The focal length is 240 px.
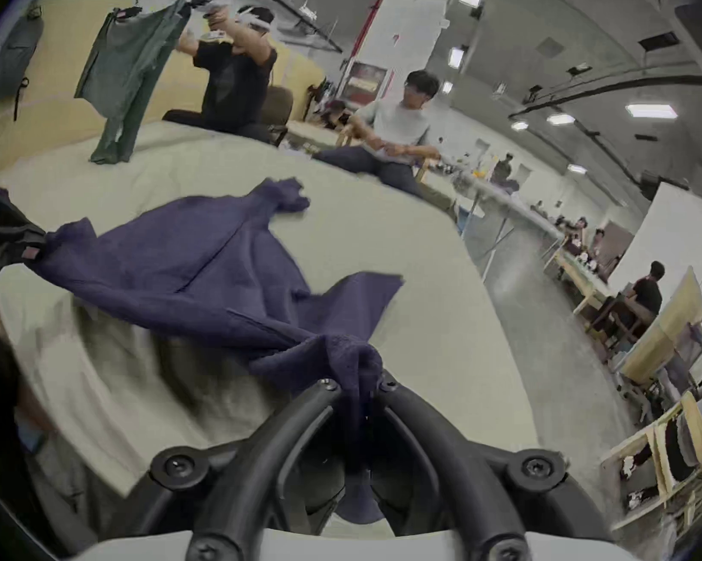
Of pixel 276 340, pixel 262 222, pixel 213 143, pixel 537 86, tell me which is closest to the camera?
pixel 276 340

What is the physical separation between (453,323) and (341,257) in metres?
0.248

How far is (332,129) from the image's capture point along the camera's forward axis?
111.42 inches

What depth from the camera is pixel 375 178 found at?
133.3 cm

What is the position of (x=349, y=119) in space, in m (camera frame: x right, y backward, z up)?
(-0.014, -1.336, 1.030)

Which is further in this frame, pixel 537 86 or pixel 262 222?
pixel 537 86

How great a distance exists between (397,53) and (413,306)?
4295mm

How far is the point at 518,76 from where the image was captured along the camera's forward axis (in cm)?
508.2

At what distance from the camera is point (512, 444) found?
248 millimetres

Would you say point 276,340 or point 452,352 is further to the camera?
point 452,352

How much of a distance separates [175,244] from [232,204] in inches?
6.49

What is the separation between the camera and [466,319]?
0.450 meters

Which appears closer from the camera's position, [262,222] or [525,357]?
[262,222]

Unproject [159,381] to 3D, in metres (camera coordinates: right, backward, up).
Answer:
(-0.203, -0.194, -0.110)

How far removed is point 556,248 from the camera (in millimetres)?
3431

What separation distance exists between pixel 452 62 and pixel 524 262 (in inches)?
219.53

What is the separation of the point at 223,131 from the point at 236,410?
1.421 meters

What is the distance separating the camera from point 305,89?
263.4 centimetres

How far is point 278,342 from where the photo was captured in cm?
19.4

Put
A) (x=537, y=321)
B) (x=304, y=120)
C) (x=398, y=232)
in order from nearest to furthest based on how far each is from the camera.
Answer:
(x=398, y=232) → (x=537, y=321) → (x=304, y=120)

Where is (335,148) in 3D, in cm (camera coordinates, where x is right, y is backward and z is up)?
(-8.9, -121.6, 72.6)

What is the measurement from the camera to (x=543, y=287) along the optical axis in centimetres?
248.7

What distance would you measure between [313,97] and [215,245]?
3459 mm
